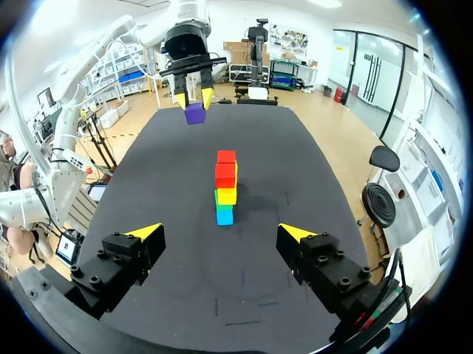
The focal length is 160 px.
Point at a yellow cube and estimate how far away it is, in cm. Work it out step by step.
Location: (225, 195)
Endpoints: (217, 195), (236, 195)
Span in the image = 236 - 217 = 19 px
Physical span: about 3.0 cm
Distance from the camera = focal length * physical span / span in the image = 160 * 3.0 / 19 = 25.3 cm
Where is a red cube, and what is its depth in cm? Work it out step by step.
Location: (225, 171)
Endpoints: (225, 163), (226, 187)
Span in the image = sqrt((226 - 225)^2 + (187 - 163)^2) = 24 px
Physical span: about 3.9 cm
Distance from the camera = focal length * physical span / span in the image = 160 * 3.9 / 24 = 26.0 cm
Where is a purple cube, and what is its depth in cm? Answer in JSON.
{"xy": [194, 110], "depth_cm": 25.0}
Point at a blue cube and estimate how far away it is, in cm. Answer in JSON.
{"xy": [224, 215], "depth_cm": 28.9}
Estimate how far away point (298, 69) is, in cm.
327.0
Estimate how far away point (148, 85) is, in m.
3.434
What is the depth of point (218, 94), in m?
2.961
